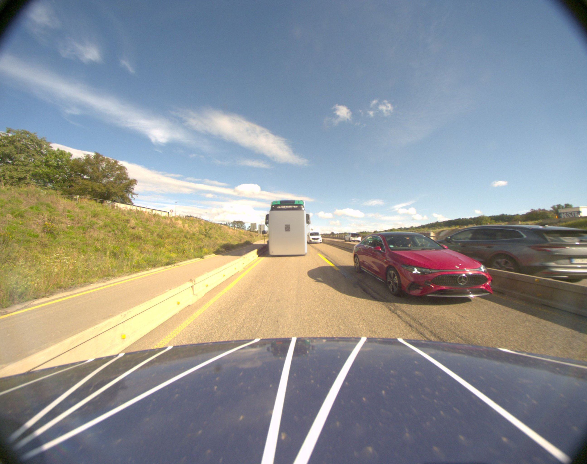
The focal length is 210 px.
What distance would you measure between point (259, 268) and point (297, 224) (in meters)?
4.83

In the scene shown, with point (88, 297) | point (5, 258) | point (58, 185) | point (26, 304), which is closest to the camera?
point (26, 304)

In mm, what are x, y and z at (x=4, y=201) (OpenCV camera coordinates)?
(-14915, -1695, 10593)

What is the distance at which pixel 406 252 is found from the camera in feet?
19.4

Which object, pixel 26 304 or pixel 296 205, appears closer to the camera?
pixel 26 304

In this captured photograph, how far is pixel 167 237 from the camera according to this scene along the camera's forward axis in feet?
58.3

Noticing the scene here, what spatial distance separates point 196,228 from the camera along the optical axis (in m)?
25.8

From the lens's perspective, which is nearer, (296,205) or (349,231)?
(296,205)

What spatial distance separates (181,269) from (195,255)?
4145mm

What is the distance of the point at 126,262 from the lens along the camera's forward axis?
35.2 ft

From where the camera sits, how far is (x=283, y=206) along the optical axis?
12980 millimetres

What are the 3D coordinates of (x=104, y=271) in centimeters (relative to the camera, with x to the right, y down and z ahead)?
(-671, 131, 727)

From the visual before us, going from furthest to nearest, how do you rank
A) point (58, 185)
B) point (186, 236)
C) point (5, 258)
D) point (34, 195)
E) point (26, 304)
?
point (58, 185) → point (186, 236) → point (34, 195) → point (5, 258) → point (26, 304)

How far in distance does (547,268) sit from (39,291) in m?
12.3

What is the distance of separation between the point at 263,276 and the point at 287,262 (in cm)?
336

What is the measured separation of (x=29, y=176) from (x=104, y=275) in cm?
5092

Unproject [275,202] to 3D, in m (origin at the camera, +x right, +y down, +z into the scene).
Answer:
(-1.39, -2.29, 14.96)

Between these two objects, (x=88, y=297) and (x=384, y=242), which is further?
(x=384, y=242)

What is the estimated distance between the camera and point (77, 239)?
10.7 m

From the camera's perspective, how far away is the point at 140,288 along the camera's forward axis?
677 cm

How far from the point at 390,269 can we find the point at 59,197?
20.2 metres

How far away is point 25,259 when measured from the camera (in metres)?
7.51

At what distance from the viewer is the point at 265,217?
44.0 ft
